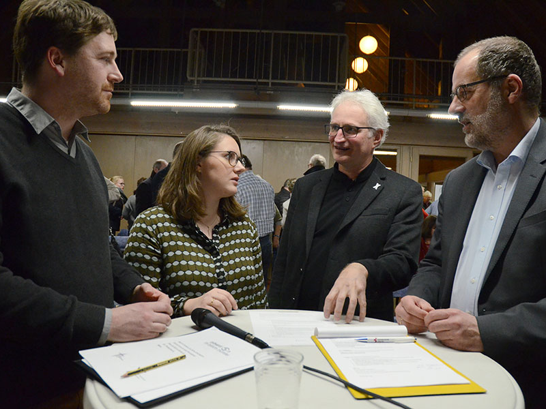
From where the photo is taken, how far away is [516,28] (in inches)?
389

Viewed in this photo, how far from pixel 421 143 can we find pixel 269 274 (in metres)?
5.91

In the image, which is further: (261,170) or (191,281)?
(261,170)

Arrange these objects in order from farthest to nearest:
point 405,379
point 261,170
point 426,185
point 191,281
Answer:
point 426,185 > point 261,170 > point 191,281 > point 405,379

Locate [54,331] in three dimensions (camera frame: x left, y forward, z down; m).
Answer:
(0.57, 1.11, 0.33)

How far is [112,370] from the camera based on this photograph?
0.95 m

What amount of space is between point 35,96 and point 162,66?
986cm

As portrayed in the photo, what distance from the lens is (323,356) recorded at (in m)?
1.13

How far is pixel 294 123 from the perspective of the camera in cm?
1025

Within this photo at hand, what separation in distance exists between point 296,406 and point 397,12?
12.4m

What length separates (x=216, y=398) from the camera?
857 millimetres

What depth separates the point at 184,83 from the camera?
9.66 m

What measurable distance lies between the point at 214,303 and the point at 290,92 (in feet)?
27.9

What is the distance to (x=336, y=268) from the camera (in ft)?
6.64

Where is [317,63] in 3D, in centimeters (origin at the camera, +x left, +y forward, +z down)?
(-105, 1006, -334)

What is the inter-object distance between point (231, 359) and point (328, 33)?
1014cm

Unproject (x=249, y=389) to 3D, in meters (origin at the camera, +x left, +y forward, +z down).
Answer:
(0.05, 0.90, 0.39)

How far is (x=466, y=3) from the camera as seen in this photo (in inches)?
437

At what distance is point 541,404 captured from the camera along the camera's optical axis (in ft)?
4.54

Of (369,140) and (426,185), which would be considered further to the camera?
(426,185)

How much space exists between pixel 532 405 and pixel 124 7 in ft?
40.1

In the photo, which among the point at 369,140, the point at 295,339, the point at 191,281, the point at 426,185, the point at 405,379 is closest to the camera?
the point at 405,379

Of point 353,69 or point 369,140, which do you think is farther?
point 353,69
